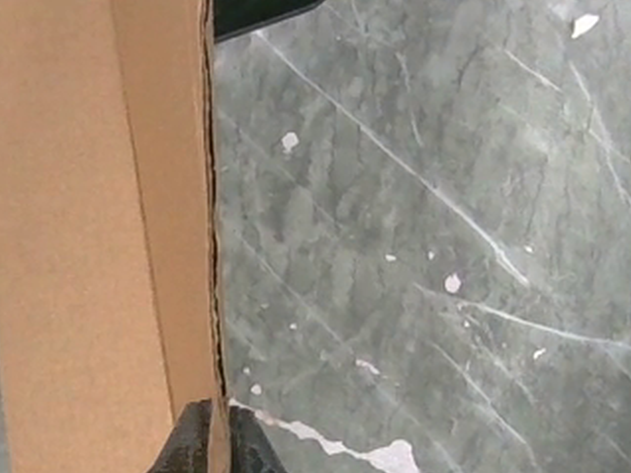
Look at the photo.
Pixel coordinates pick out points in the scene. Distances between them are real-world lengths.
how far away is the point at 337,56 from the point at 56,400
A rough figure will do. about 0.21 m
how far away is the point at 343,436 from the point at 355,291
A rough figure will do. about 0.06 m
how far away is the point at 406,92 from the point at 125,432
A rough figure will do. about 0.21 m
When you look at this picture and think about how far things are from the camera, which would you say is nearer, the point at 224,171 or the point at 125,432? the point at 125,432
From the camera, how far is the point at 337,56? A rough figure will do. about 0.37 m
In this picture, how far from the camera is the point at 355,291? A rough figure will do. about 0.33 m
